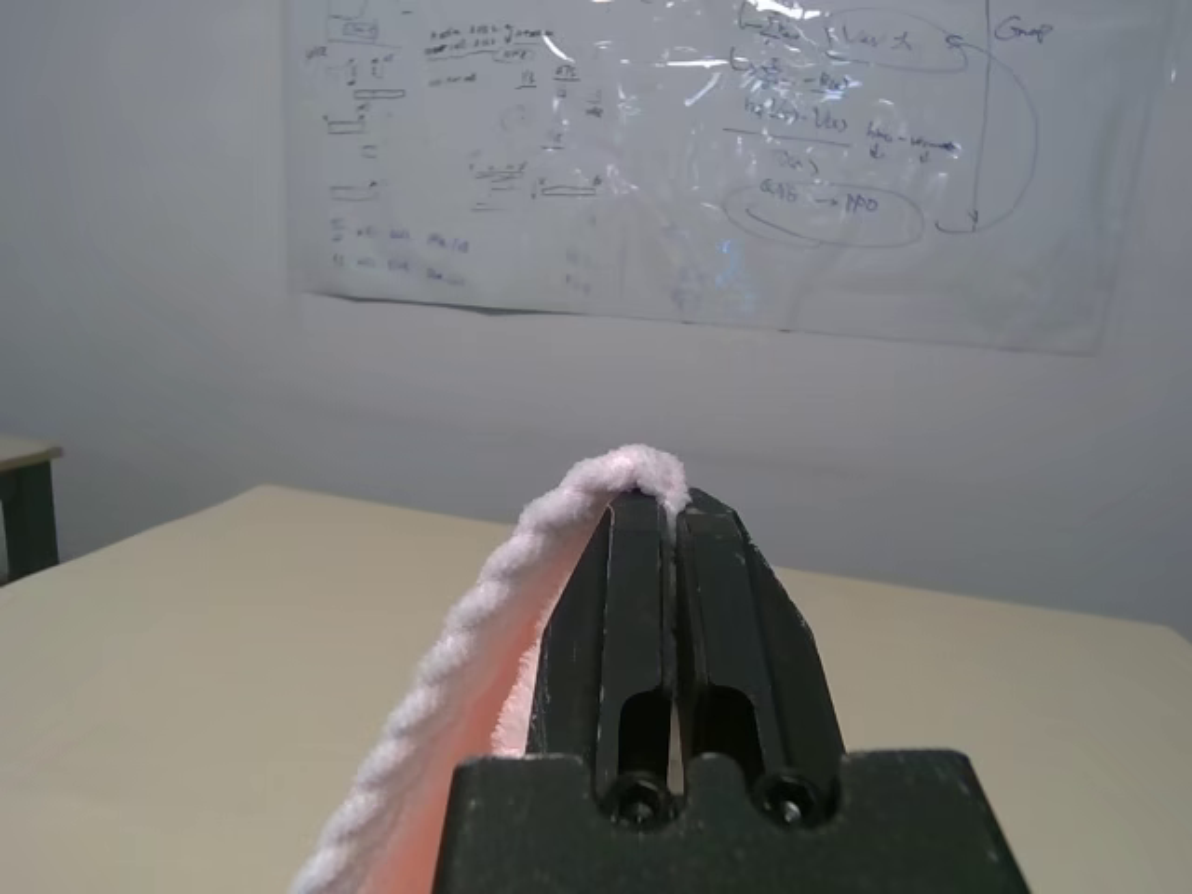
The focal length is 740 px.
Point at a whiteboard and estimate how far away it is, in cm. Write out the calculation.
Location: (907, 168)
Edge pixels: (289, 176), (1131, 176)
Apparent size = 1131 − 289 = 842 px
True size ≈ 134.0 cm
Distance from the camera = focal length × true size / apparent size = 740 × 134.0 / 842 = 117.8 cm
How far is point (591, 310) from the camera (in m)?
1.24
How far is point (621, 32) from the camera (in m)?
1.15
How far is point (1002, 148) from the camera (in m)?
1.05
